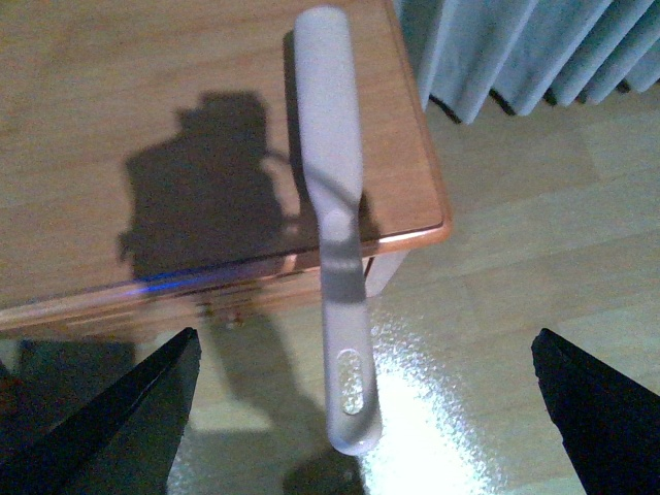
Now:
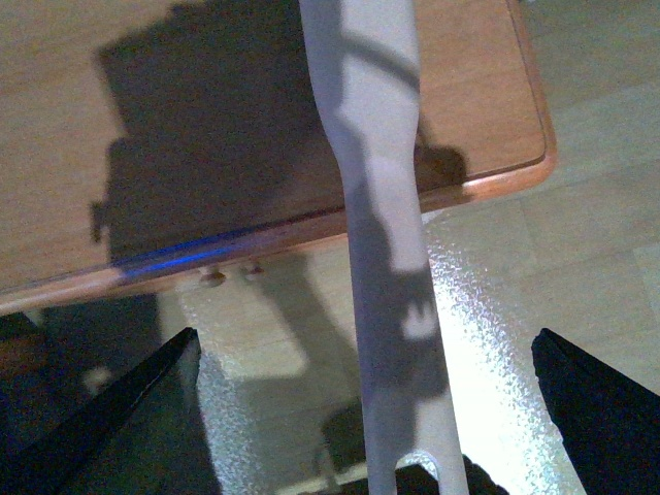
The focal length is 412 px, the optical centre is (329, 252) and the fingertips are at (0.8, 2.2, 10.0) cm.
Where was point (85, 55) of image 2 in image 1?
[137, 146]
